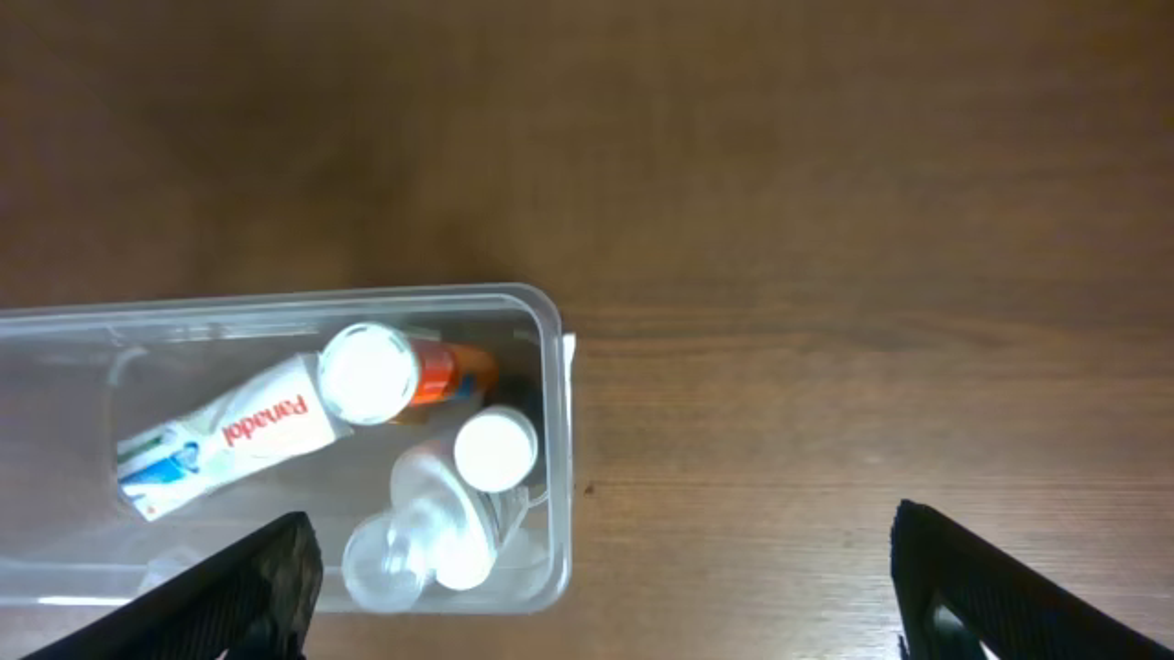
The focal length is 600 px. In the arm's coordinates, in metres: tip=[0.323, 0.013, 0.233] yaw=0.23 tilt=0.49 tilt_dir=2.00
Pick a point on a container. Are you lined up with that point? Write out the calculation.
Container: at (112, 367)
Spot straight below the gripper: (628, 414)
Offset right in the picture ≈ -0.329 m
Offset up in the picture ≈ 0.022 m
Picture right, in the arm's axes = (cos(yaw), sin(yaw)) = (cos(0.23), sin(0.23)) = (0.974, 0.228)
Picture up, in the arm's axes = (-sin(yaw), cos(yaw)) = (-0.228, 0.974)
Move = offset right · picture right + offset up · picture up = -0.329 · (0.974, 0.228) + 0.022 · (-0.228, 0.974) = (-0.325, -0.054) m
Goal = tip + move = (0.323, 0.013) + (-0.325, -0.054) = (-0.002, -0.041) m
Distance to move = √((-0.325)² + (-0.054)²) = 0.329 m
Lined up (within 0.02 m)? 0.329 ≥ 0.02, so no
